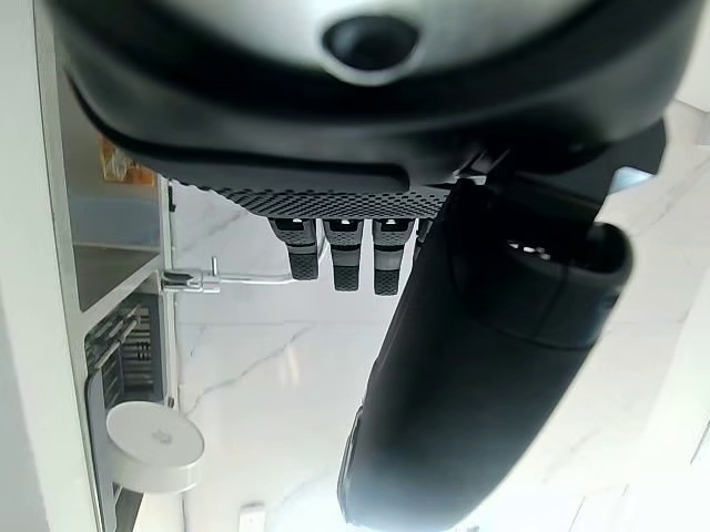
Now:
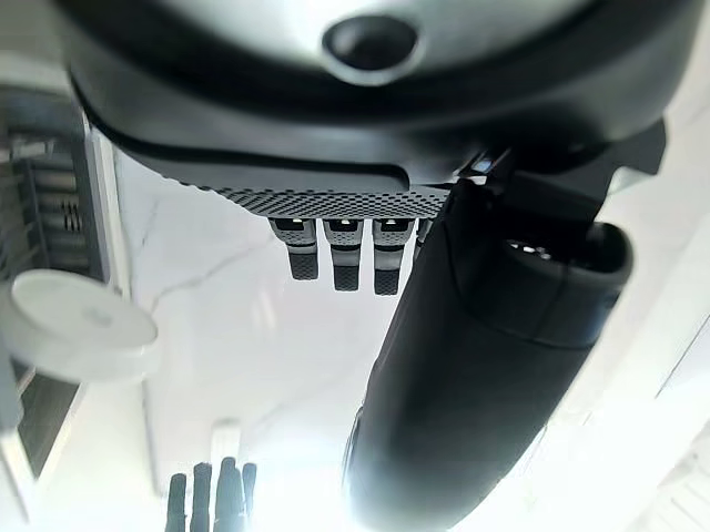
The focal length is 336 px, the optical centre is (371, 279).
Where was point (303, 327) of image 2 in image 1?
[323, 414]
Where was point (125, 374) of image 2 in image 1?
[181, 485]
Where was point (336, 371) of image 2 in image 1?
hidden
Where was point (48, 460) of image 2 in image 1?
out of view
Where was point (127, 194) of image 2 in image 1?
[181, 318]
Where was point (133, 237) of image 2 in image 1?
[184, 350]
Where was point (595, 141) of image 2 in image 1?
on the gripper
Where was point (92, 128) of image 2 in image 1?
[162, 287]
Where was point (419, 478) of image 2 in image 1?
on the gripper
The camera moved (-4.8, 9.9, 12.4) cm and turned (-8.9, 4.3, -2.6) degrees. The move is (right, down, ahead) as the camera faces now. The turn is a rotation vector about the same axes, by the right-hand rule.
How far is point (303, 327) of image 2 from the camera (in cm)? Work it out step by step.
Match in image 1: (323, 414)
Lens distortion: small
Without the rotation = (323, 414) rotated by (8.9, -4.3, 2.6) degrees = (295, 355)
Disparity in y = 355 - 327 = 28 px
Pixels from centre = 355 - 279 = 76 px
Depth = (focal length * move down - pixels from centre * move ahead) / disparity = (336 * 9.9 - 76 * 12.4) / 28 = (3326.4 - 942.4) / 28 = 2384 / 28 = 85.1 cm
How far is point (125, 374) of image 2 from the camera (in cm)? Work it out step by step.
Match in image 1: (181, 485)
Lens distortion: small
Without the rotation = (181, 485) rotated by (8.9, -4.3, 2.6) degrees = (155, 418)
Disparity in y = 418 - 374 = 44 px
Pixels from centre = 418 - 279 = 139 px
Depth = (focal length * move down - pixels from centre * move ahead) / disparity = (336 * 9.9 - 139 * 12.4) / 44 = (3326.4 - 1723.6) / 44 = 1602.8 / 44 = 36.4 cm
